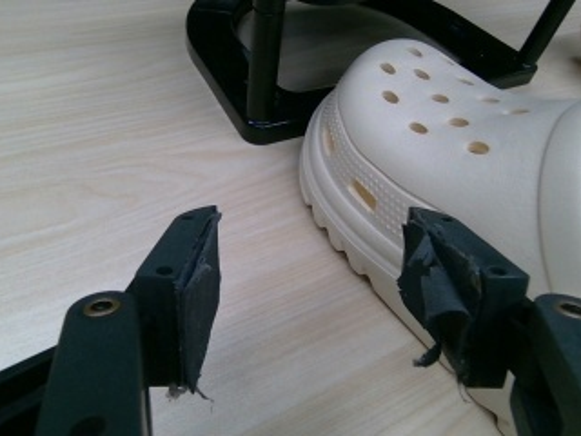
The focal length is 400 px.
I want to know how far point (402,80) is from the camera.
19.6 cm.
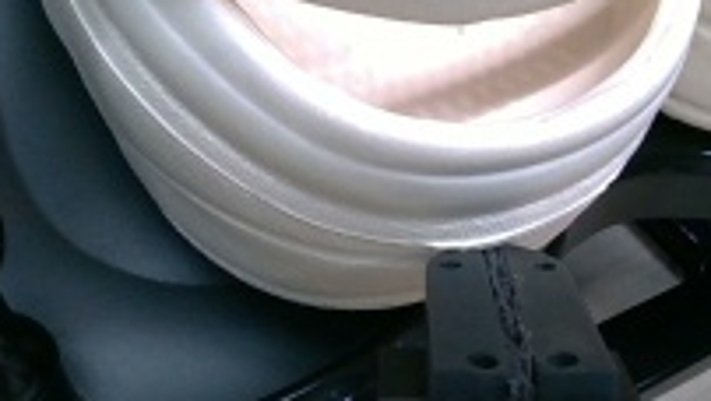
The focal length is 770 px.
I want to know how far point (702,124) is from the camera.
16.0 cm.
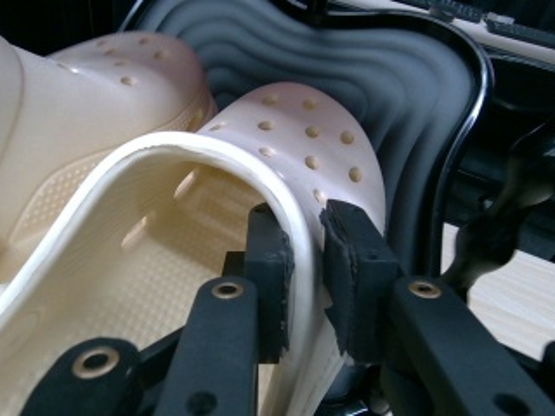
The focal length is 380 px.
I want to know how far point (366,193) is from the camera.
16.3 cm.
